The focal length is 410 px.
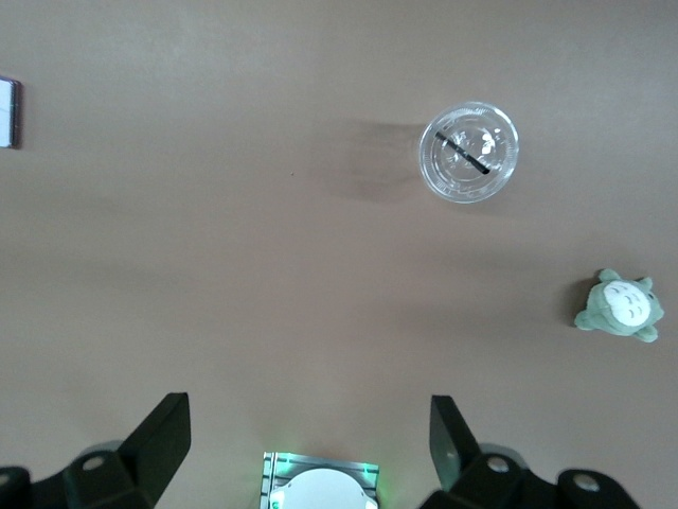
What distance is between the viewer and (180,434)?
0.143 m

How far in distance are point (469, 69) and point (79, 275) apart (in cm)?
61.6

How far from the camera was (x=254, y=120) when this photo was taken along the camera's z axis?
1.756 feet

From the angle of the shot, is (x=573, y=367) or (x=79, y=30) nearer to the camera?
(x=79, y=30)

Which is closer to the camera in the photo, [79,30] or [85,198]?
[79,30]

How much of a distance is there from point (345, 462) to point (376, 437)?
0.074m

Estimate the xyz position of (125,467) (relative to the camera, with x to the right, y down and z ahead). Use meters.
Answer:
(-0.059, 0.057, 0.111)

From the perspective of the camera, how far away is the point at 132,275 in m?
0.602

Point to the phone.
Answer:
(9, 111)

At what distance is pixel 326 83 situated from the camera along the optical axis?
1.708 feet

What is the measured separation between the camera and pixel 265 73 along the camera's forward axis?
20.41 inches

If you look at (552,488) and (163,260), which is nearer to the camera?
(552,488)

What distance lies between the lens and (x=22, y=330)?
63.1cm

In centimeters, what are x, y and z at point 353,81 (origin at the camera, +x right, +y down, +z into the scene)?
(1.5, -22.2, 51.9)

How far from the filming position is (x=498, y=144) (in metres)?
0.408

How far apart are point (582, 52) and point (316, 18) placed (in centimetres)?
33.3

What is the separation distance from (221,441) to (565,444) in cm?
57.3

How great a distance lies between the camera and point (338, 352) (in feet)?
2.077
